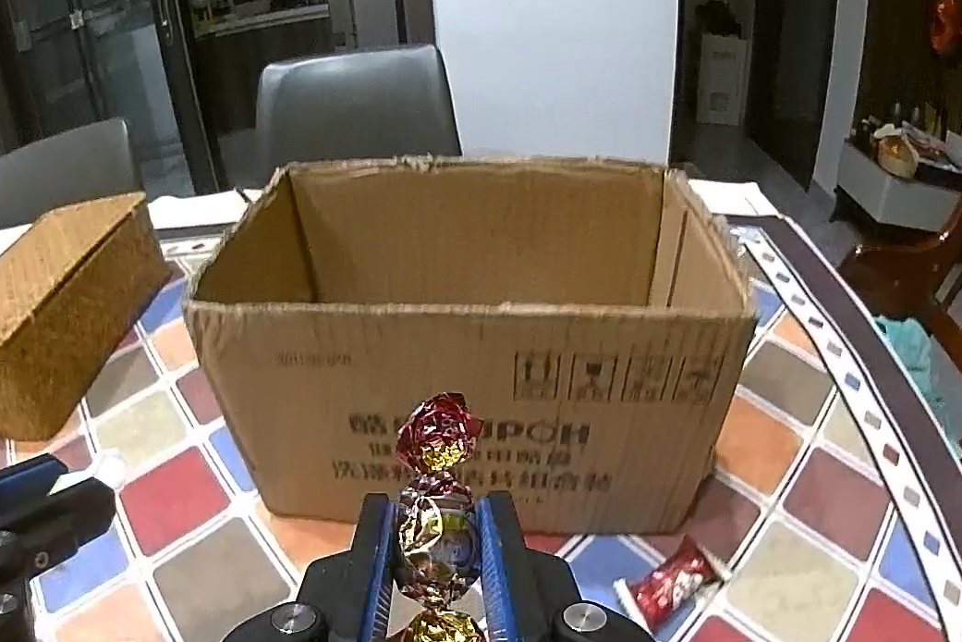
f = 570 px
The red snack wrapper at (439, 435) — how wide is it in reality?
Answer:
My estimate is 18 mm.
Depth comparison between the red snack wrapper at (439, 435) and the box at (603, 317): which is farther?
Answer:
The box, I'd say.
